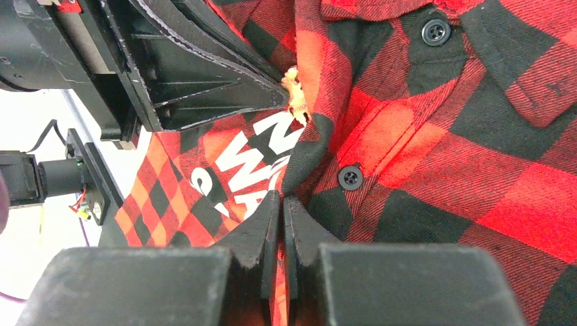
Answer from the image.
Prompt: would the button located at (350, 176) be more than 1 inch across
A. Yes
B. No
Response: B.

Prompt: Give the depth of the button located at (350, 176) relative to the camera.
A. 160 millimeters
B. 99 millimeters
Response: A.

